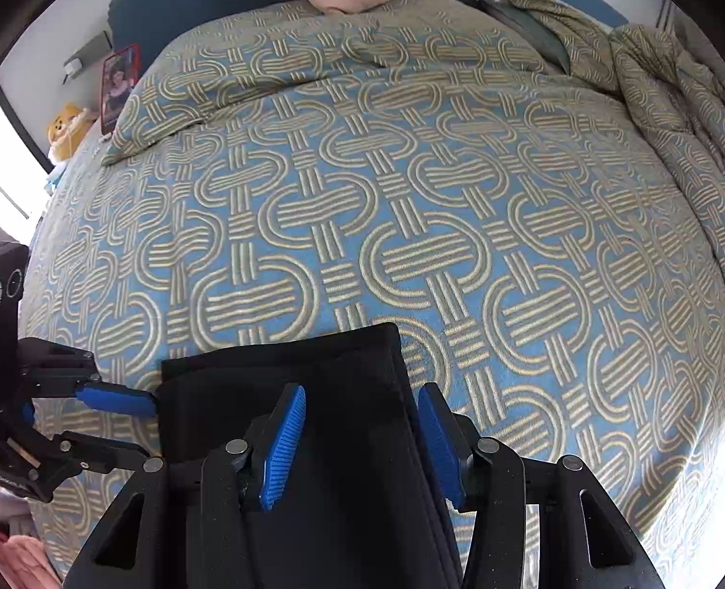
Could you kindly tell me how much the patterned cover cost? I'm sorry, but I can't tell its price from the photo.
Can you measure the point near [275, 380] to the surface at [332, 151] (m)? 0.184 m
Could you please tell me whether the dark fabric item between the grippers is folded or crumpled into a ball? It looks folded.
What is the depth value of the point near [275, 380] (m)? 0.140 m
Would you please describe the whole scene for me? A dark piece of fabric lies on a large blue and gold patterned cover, with black gripper fingers that have blue pads around it. In the upper left, there is a small plush-looking toy and a framed picture of a person, near a pale wall. Some pink fabric is partly visible in the lower left corner.
